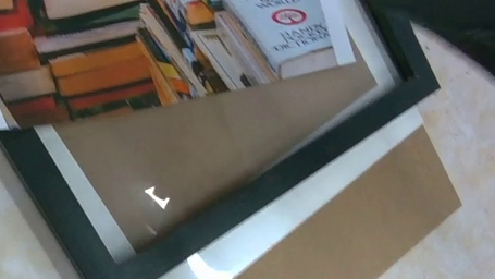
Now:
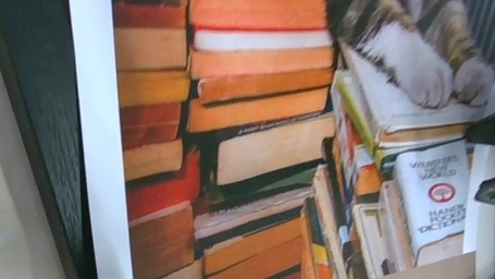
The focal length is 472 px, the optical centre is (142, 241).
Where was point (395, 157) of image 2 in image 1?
out of view
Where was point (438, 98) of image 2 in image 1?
out of view
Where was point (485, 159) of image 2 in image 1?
out of view
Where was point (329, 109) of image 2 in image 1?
out of view
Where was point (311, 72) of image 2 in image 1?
out of view
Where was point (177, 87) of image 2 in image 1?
out of view
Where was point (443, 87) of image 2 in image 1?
out of view
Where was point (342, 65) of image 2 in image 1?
out of view
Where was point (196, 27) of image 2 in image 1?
out of view
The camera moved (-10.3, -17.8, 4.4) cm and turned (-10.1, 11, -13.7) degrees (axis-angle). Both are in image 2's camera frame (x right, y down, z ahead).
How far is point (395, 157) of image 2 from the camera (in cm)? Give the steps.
In image 1: out of view, so can't triangulate
Depth ≈ 26.7 cm
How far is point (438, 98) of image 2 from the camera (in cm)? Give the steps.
In image 1: out of view, so can't triangulate
Depth ≈ 27.6 cm
